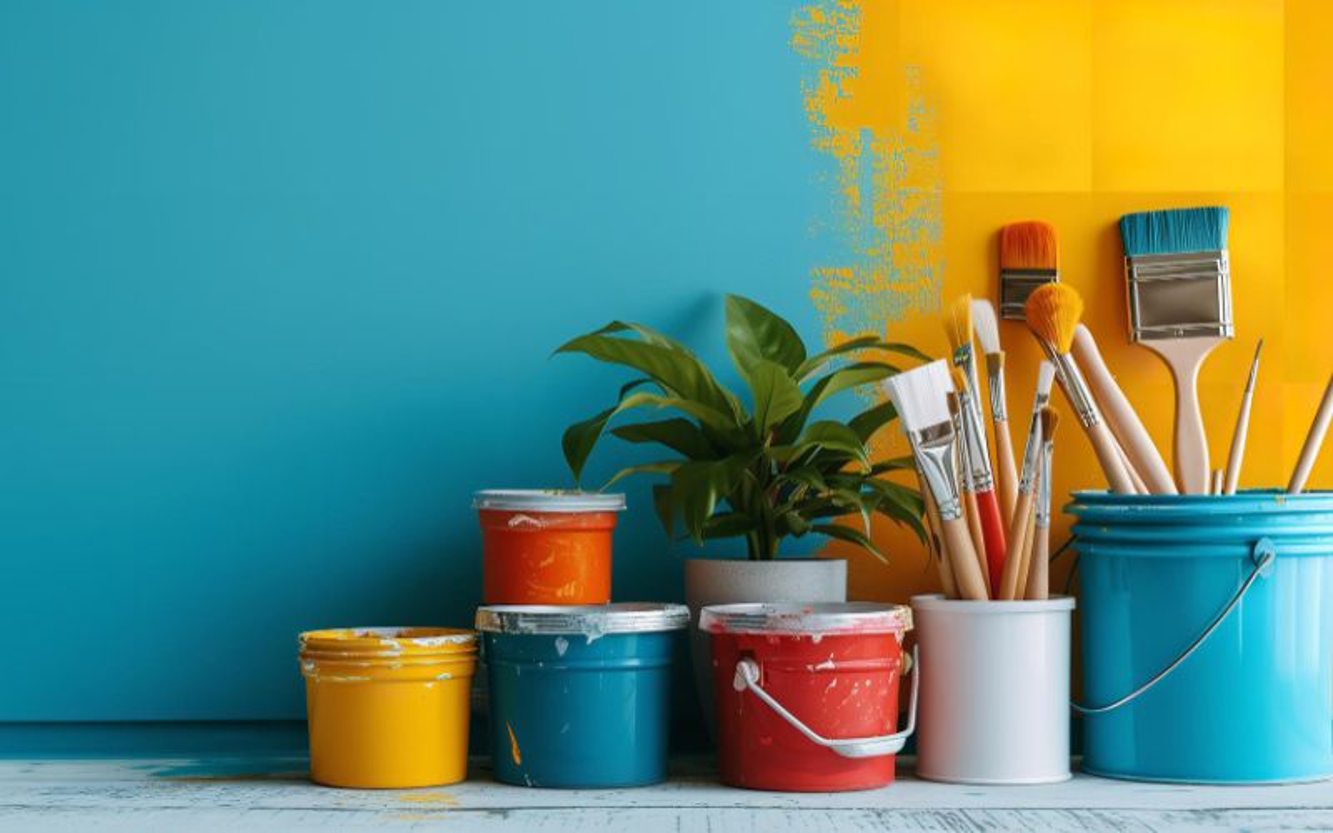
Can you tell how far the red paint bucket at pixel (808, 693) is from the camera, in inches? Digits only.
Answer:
50.6
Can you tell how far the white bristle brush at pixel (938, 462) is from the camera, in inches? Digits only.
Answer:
52.5
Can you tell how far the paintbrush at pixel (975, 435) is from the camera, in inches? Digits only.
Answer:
53.3
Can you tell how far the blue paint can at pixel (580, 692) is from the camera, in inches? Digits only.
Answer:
50.8
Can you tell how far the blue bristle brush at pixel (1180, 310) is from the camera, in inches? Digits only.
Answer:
57.4
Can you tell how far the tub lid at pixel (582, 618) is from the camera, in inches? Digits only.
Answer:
50.6
